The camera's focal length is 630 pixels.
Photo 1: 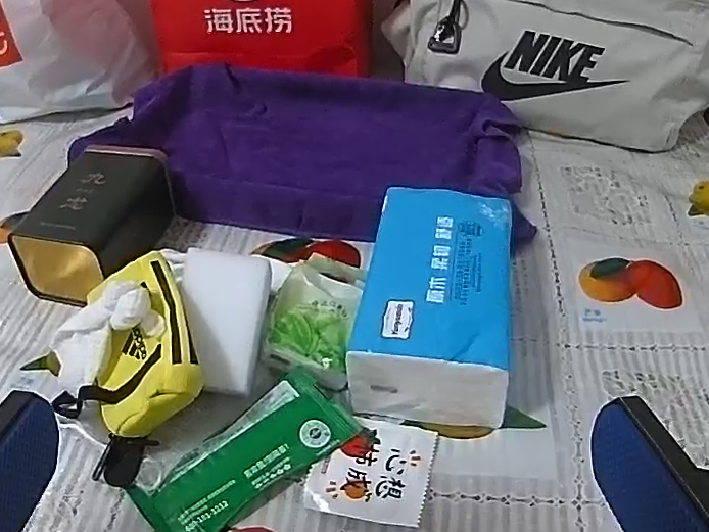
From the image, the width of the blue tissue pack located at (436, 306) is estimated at 0.086 m.
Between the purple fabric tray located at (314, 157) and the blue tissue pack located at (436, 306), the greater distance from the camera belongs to the purple fabric tray.
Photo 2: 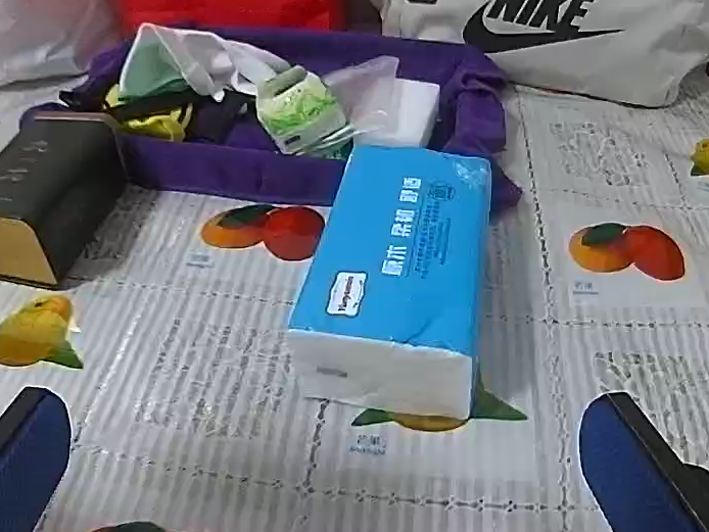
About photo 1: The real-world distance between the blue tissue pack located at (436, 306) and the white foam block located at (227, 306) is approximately 0.118 m.
